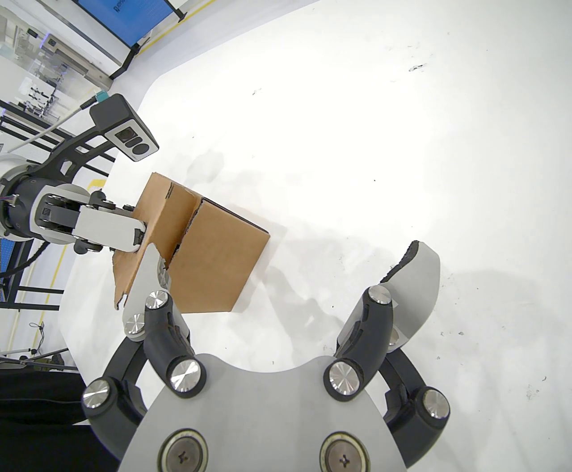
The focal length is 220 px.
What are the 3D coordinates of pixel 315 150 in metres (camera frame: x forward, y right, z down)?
(0.194, 0.039, -0.071)

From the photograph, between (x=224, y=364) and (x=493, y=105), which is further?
(x=493, y=105)

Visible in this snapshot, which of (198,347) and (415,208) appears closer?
(415,208)

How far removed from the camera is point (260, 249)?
19.2 cm

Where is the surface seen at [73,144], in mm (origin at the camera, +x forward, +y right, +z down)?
(193, -186, -80)

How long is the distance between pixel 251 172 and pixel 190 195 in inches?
4.15

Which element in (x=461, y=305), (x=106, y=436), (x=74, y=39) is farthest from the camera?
(x=74, y=39)

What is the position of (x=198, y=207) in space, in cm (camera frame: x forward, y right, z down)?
(14.1, -4.9, -1.4)

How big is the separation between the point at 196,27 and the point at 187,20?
0.375 m

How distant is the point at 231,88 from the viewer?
29.6 cm

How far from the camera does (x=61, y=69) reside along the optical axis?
8.347 ft

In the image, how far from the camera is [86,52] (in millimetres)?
2414

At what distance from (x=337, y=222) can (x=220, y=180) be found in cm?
15.4

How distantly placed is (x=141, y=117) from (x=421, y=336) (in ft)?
1.892

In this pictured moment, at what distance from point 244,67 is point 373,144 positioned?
23.9cm

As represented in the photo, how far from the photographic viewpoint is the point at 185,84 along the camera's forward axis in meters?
0.381

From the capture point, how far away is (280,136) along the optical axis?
22.2 centimetres

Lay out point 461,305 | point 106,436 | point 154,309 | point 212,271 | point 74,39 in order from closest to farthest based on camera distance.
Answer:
point 106,436
point 154,309
point 461,305
point 212,271
point 74,39

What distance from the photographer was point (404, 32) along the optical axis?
0.176 meters

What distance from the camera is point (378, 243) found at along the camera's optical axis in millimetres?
145

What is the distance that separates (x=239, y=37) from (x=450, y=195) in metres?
0.385

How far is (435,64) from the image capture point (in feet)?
0.502

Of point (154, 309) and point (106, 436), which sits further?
point (154, 309)
